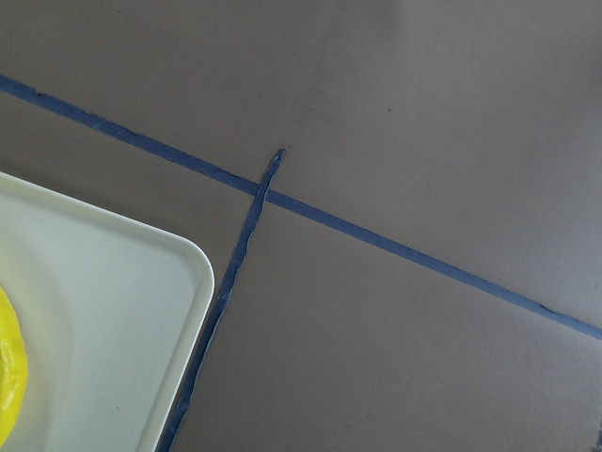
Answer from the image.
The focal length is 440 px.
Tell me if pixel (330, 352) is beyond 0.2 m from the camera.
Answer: Yes.
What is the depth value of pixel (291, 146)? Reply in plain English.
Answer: Maybe 0.349 m.
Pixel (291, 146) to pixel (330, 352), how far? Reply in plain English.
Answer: About 0.167 m apart.
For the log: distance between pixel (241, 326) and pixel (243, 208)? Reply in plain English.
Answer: Straight line: 0.088 m.
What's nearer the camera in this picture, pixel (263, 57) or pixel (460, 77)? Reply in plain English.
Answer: Pixel (263, 57).
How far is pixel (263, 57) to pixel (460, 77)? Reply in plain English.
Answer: I get 0.187 m.
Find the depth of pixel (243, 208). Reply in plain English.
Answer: Pixel (243, 208) sits about 0.333 m away.
